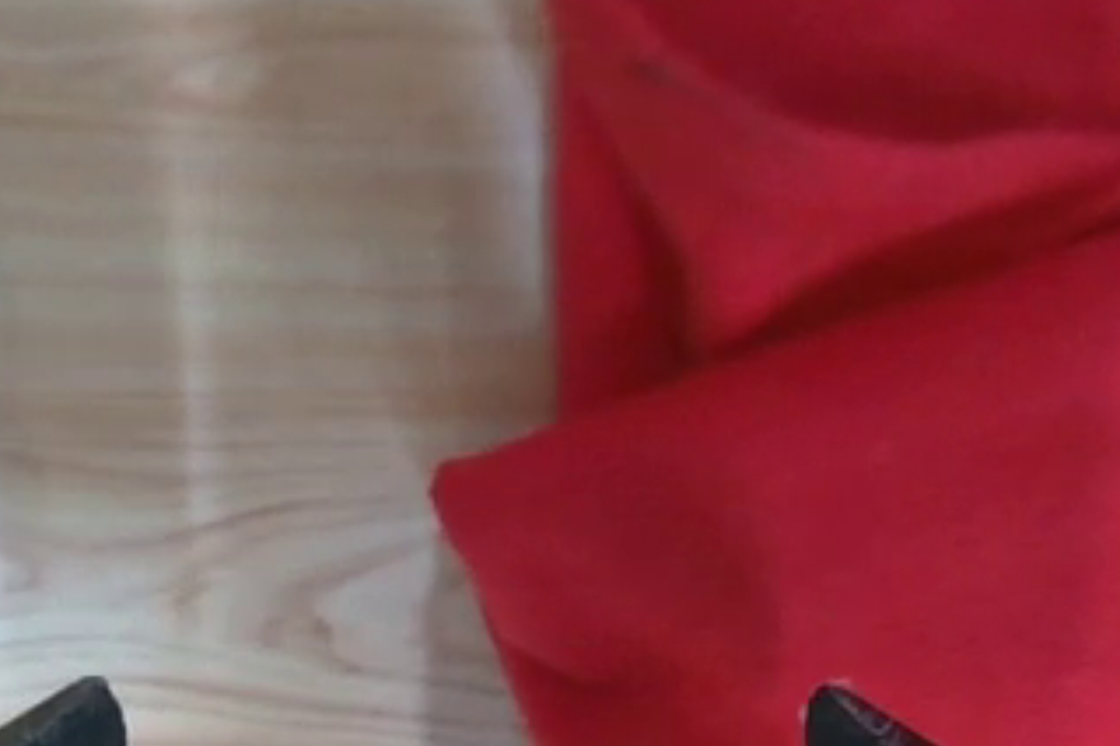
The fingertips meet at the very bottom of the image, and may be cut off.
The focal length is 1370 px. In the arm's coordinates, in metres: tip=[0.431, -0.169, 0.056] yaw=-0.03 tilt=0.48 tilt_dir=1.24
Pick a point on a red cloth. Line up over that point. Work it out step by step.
Red cloth: pixel (1062, 99)
Spot straight below the gripper: (416, 584)
Error right in the image: about 0.075 m
Error up in the image: about 0.063 m
Image right, in the arm's axes = (cos(yaw), sin(yaw)) = (cos(-0.03), sin(-0.03)) = (1.000, -0.030)
Image up, in the arm's axes = (-sin(yaw), cos(yaw)) = (0.030, 1.000)
Move = error right * image right + error up * image up = 0.075 * (1.000, -0.030) + 0.063 * (0.030, 1.000) = (0.077, 0.061) m
New position = tip + move = (0.431, -0.169) + (0.077, 0.061) = (0.508, -0.108) m
Length of the move = sqrt(0.077^2 + 0.061^2) = 0.098 m
Lined up before the move (within 0.02 m)? 0.098 >= 0.02, so no
